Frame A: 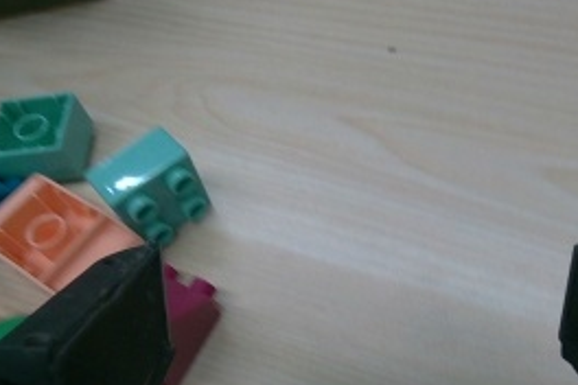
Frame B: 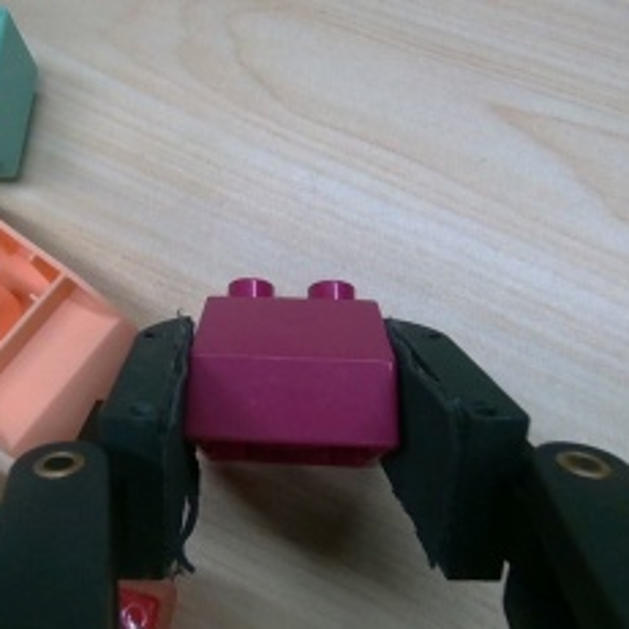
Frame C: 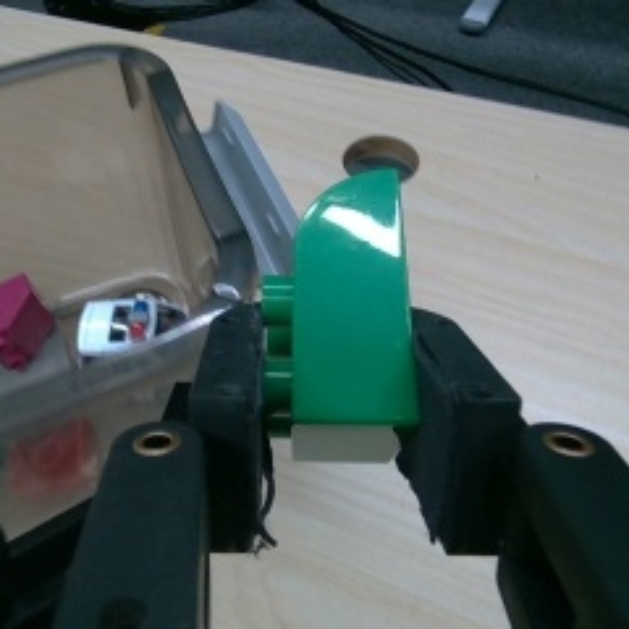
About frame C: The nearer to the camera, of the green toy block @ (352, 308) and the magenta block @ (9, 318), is the green toy block.
